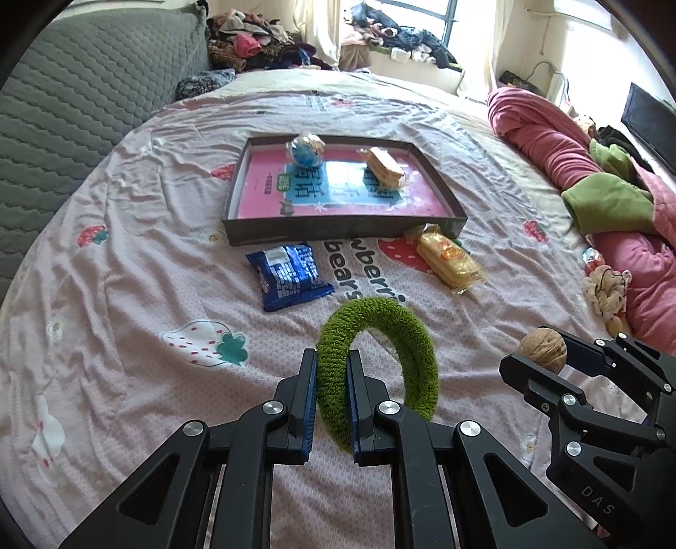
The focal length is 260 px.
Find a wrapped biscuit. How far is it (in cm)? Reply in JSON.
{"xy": [385, 167], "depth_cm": 35.4}
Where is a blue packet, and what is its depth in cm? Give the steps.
Location: (288, 275)
Edges: (260, 284), (316, 265)
Apparent size = √((316 − 260)² + (284 − 265)²) = 59 px
Real size ≈ 5.8 cm
Depth = focal length × real size / apparent size = 260 × 5.8 / 59 = 25.6 cm
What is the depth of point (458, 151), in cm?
50.2
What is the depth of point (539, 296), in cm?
26.5
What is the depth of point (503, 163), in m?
0.547
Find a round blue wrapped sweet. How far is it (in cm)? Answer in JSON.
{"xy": [305, 152], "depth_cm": 34.0}
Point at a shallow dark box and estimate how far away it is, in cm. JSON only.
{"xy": [344, 228], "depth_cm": 29.3}
